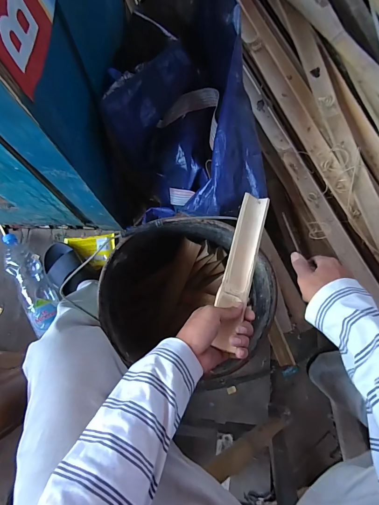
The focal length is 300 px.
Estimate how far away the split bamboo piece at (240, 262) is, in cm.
49.0
